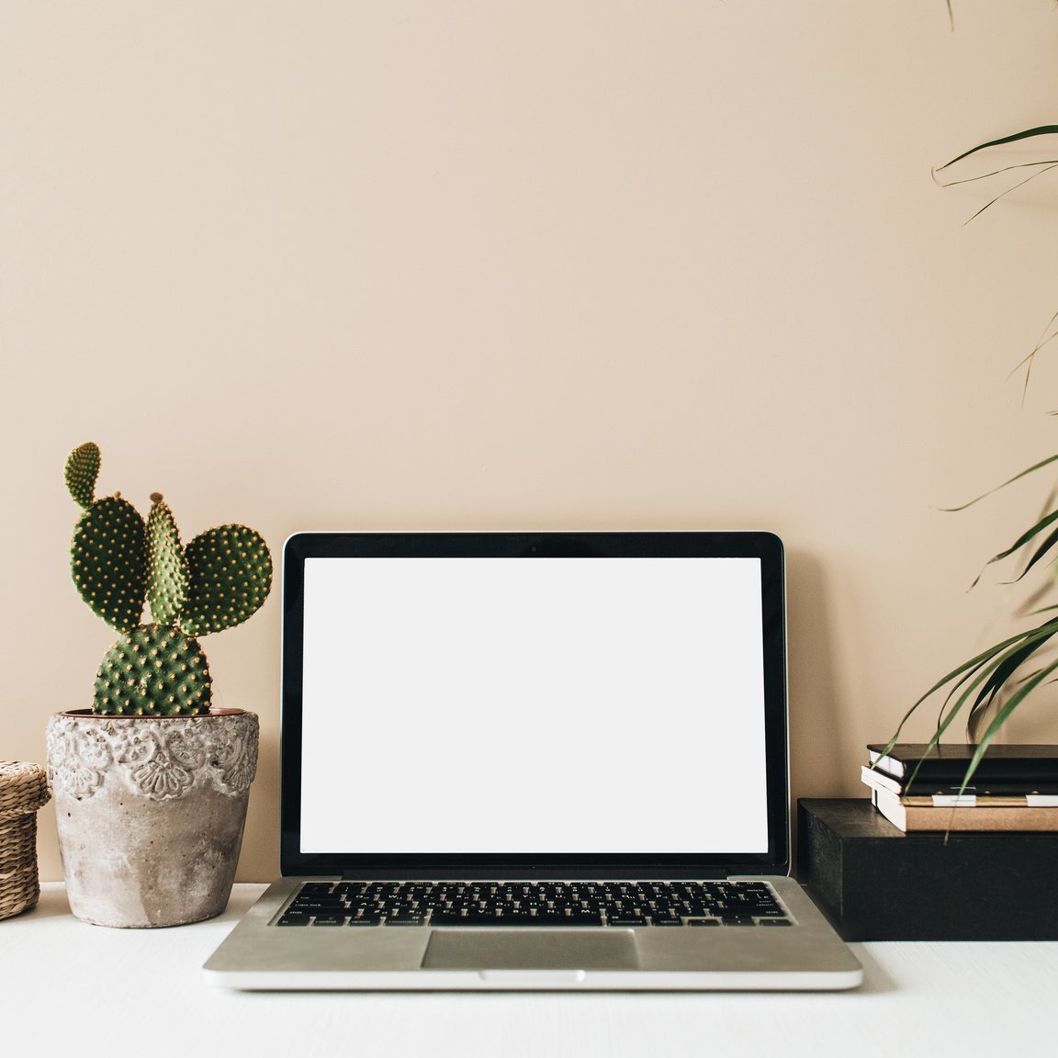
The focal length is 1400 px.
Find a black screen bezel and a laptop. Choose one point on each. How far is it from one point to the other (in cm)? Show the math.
Black screen bezel: at (538, 547), depth ≈ 88.4 cm
Laptop: at (533, 770), depth ≈ 86.6 cm
Difference across the image ≈ 13.7 cm
Depth difference = 88.4 − 86.6 = 1.8 cm
Total distance = √(difference across the image² + depth difference²) = √(13.7² + 1.8²) = 13.8 cm
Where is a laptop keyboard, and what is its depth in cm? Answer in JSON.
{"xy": [538, 903], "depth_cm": 78.7}
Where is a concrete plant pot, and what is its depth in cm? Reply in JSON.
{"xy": [150, 813], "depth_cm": 79.0}
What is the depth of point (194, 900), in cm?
80.7
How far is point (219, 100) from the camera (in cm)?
93.8
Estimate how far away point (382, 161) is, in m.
0.93
